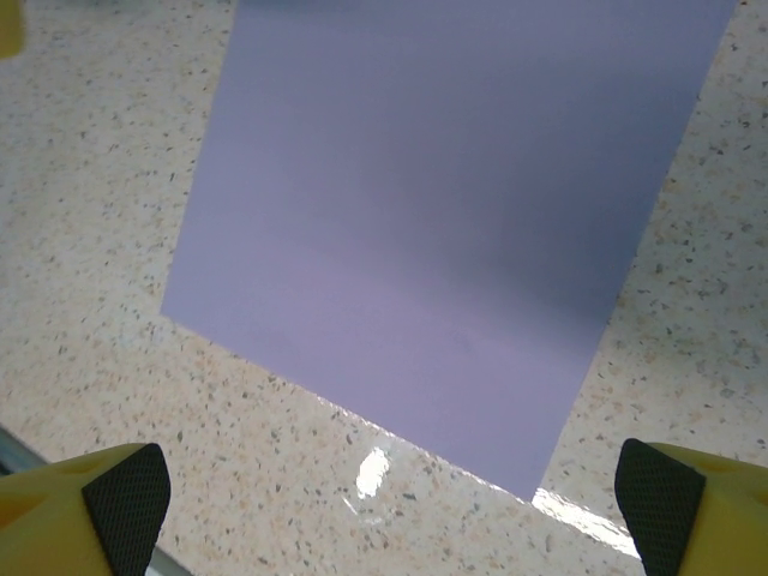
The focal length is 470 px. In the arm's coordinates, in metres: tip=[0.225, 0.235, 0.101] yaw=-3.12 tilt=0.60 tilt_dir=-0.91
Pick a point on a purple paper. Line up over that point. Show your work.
Purple paper: at (427, 180)
Spot straight below the gripper: (484, 384)
Offset right in the image ≈ -0.020 m
Offset up in the image ≈ 0.079 m
Image right, in the arm's axes = (cos(yaw), sin(yaw)) = (cos(-3.12), sin(-3.12)) = (-1.000, -0.022)
Image up, in the arm's axes = (-sin(yaw), cos(yaw)) = (0.022, -1.000)
Move = offset right × image right + offset up × image up = -0.020 × (-1.000, -0.022) + 0.079 × (0.022, -1.000) = (0.022, -0.079) m
Target = tip + move = (0.225, 0.235) + (0.022, -0.079) = (0.247, 0.156) m
Distance to move = √(0.022² + (-0.079)²) = 0.082 m
Already lined up (within 0.02 m)? 0.082 ≥ 0.02, so no
